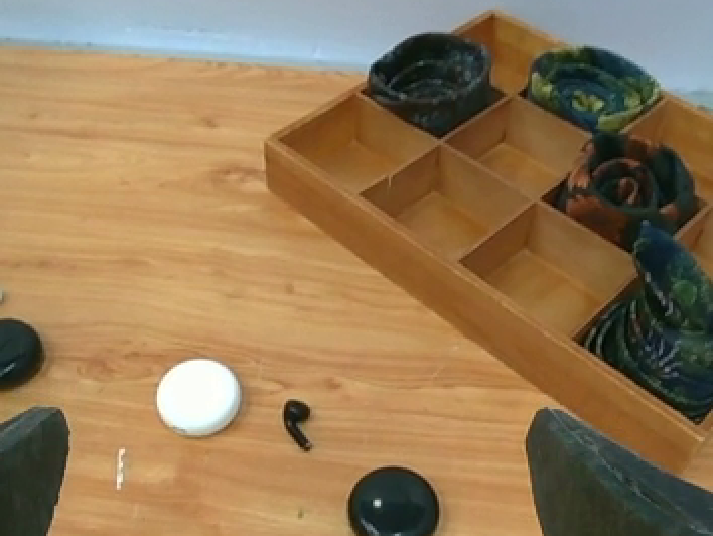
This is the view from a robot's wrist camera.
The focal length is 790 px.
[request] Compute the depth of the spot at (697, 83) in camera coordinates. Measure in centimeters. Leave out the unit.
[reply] 73.1
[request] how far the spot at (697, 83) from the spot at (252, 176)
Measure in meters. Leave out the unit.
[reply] 0.418
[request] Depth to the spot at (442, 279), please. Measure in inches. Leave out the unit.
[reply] 19.6
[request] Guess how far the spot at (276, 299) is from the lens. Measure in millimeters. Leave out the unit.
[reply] 529
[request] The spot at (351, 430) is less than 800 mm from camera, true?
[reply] Yes
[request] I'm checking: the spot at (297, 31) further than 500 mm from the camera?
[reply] Yes
